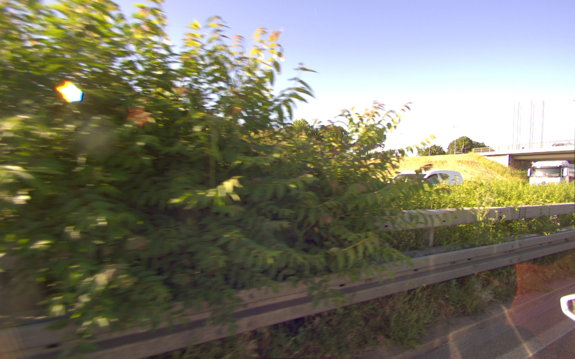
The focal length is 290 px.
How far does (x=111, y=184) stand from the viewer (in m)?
1.65

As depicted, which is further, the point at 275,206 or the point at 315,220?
the point at 315,220

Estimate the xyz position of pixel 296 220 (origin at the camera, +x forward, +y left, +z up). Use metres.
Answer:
(2.39, -0.06, -0.30)

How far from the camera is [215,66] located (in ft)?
7.35

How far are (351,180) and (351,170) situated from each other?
434 mm

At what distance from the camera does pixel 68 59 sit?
1.72 metres

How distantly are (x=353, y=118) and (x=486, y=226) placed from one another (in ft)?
8.06

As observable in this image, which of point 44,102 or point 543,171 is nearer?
point 44,102

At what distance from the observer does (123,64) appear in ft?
7.09

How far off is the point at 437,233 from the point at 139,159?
366 cm

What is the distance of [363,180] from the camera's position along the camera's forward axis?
231cm

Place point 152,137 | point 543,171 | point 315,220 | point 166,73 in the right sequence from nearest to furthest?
point 152,137 → point 166,73 → point 315,220 → point 543,171

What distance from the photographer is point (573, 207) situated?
5768 millimetres

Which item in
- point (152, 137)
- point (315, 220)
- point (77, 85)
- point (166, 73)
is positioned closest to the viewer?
point (152, 137)

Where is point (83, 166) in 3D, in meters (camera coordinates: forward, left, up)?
(1.60, 1.12, 0.08)

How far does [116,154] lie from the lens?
1.69 m

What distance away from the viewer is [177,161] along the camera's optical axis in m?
1.96

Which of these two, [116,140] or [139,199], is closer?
[116,140]

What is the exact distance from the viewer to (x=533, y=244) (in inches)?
174

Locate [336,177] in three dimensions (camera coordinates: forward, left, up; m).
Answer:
(2.52, -0.40, 0.04)

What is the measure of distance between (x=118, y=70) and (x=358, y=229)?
2057 millimetres

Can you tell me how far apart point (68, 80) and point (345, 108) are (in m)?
2.04

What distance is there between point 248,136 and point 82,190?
3.28 feet
